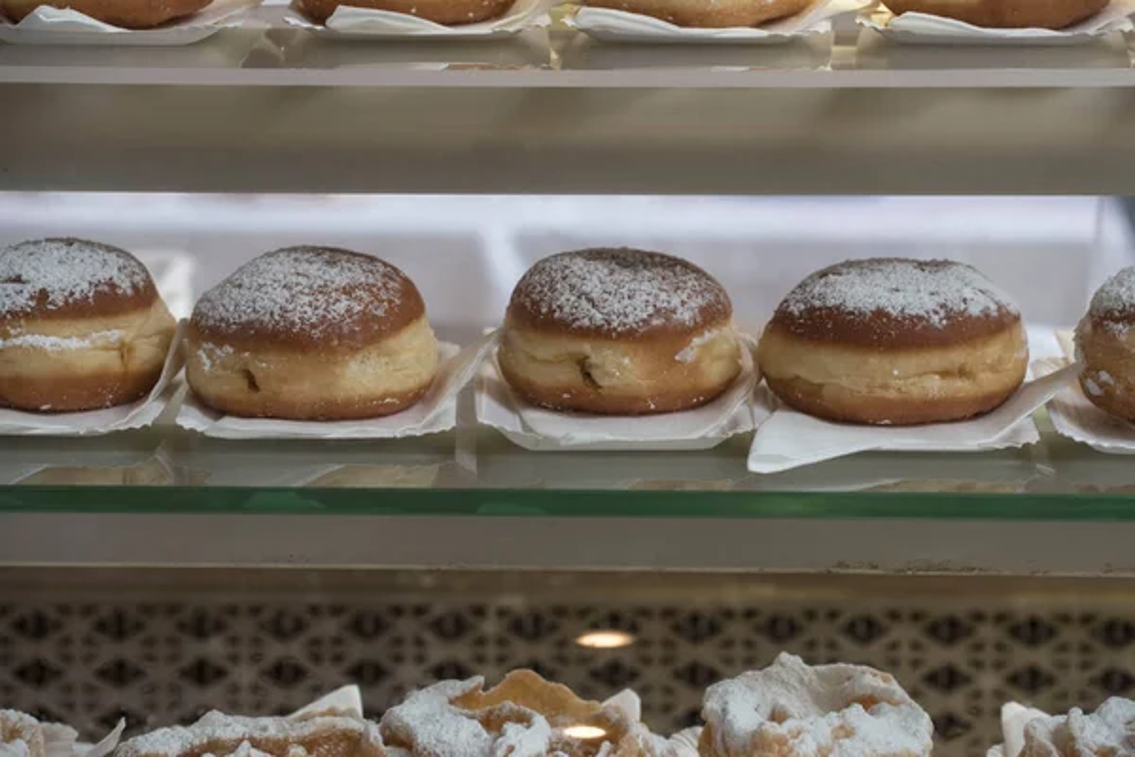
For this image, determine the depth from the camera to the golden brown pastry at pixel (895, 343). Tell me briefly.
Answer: Close to 0.806 m.
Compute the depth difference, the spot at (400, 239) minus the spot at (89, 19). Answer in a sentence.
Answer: It's 0.234 m deeper.
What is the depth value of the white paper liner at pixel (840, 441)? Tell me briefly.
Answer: About 0.806 m from the camera.
